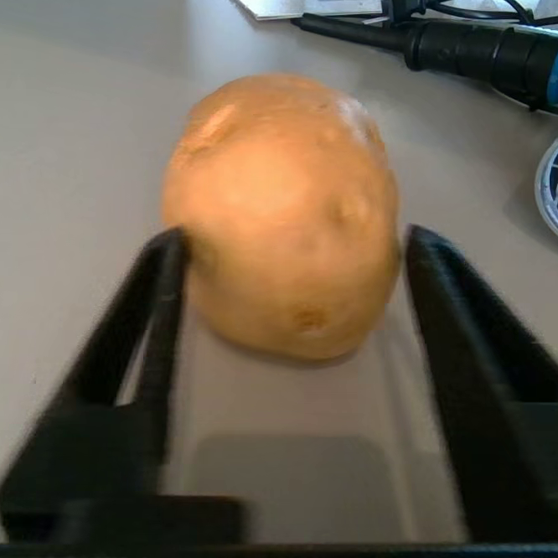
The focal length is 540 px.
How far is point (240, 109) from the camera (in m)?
0.139
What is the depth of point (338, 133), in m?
0.132
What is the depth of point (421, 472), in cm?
12.5
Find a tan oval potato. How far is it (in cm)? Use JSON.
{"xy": [278, 194], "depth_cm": 12.4}
